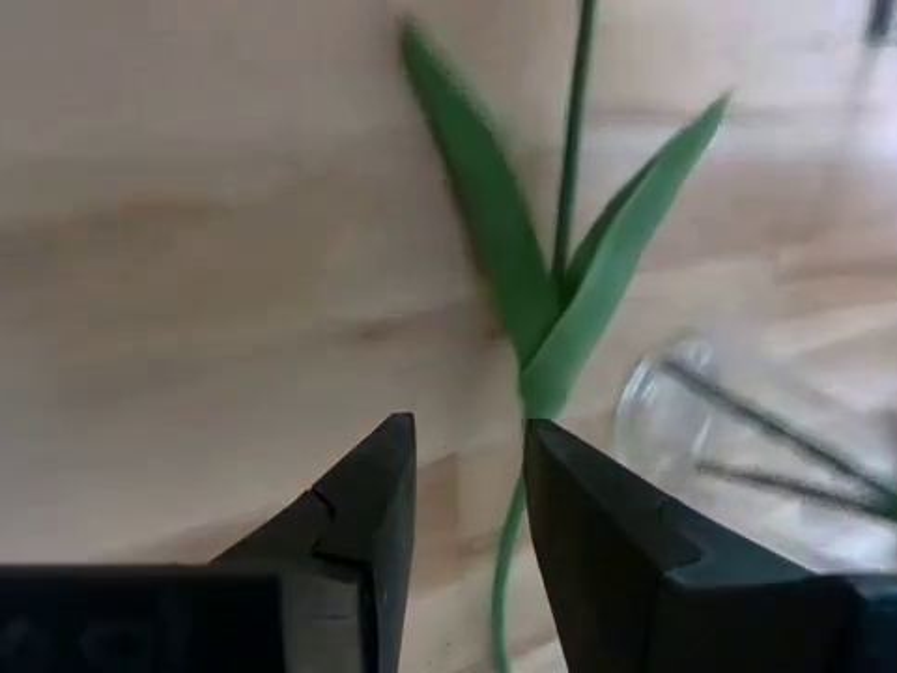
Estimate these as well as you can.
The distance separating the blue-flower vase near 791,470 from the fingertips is 224 millimetres.
